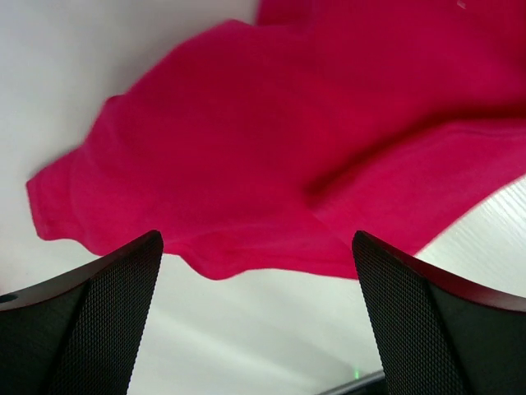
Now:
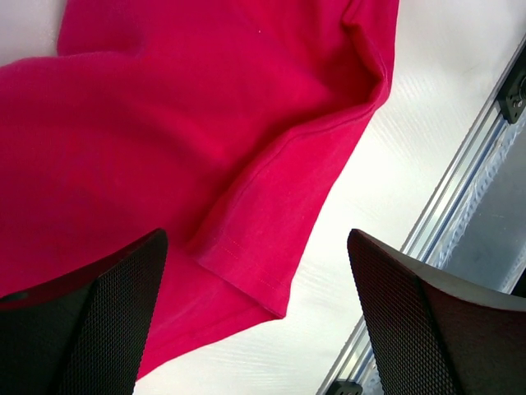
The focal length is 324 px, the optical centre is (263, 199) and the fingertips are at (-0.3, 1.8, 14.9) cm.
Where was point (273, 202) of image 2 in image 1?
[410, 186]
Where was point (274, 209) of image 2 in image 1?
[410, 193]
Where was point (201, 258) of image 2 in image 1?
[317, 213]
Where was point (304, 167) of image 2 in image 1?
[459, 163]
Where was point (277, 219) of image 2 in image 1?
[411, 202]
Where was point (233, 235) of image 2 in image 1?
[355, 203]
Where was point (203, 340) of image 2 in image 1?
[308, 268]
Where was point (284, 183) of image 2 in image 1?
[430, 172]
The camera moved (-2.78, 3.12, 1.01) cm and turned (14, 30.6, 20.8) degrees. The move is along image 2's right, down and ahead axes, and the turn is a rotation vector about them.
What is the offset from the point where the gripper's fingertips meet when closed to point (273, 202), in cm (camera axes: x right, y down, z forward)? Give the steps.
Same point in image 1: (410, 186)
Lens distortion: small
Without the rotation = (410, 186) rotated by (-14, -30.6, -20.8) degrees = (232, 246)
Disparity in y = 246 - 202 = 44 px
Pixels from centre = 246 - 199 = 47 px
Depth = (focal length * move down - pixels from centre * move ahead) / disparity = (324 * 3.12 - 47 * 1.01) / 44 = (1010.88 - 47.47) / 44 = 963.41 / 44 = 21.9 cm
Right of the camera = (x - centre x) * depth / focal length = (273 - 263) * 21.9 / 324 = 0.7 cm
Down from the camera = (y - centre y) * depth / focal length = (202 - 199) * 21.9 / 324 = 0.2 cm
From the fingertips = (right, down, depth) - fingertips = (0.7, 0.2, 21.9) - (-0.3, 1.8, 14.9) = (1.0, -1.6, 7.0) cm
Between the fingers? no
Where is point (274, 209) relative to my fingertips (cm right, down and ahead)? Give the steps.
Same point in image 1: (410, 193)
Lens distortion: small
Without the rotation = (410, 193) rotated by (-14, -30.6, -20.8) degrees = (235, 252)
Disparity in y = 252 - 209 = 43 px
Pixels from centre = 252 - 199 = 53 px
Depth = (focal length * move down - pixels from centre * move ahead) / disparity = (324 * 3.12 - 53 * 1.01) / 43 = (1010.88 - 53.53) / 43 = 957.35 / 43 = 22.3 cm
Right of the camera = (x - centre x) * depth / focal length = (274 - 263) * 22.3 / 324 = 0.8 cm
Down from the camera = (y - centre y) * depth / focal length = (209 - 199) * 22.3 / 324 = 0.7 cm
From the fingertips = (right, down, depth) - fingertips = (0.8, 0.7, 22.3) - (-0.3, 1.8, 14.9) = (1.1, -1.1, 7.4) cm
Between the fingers? no
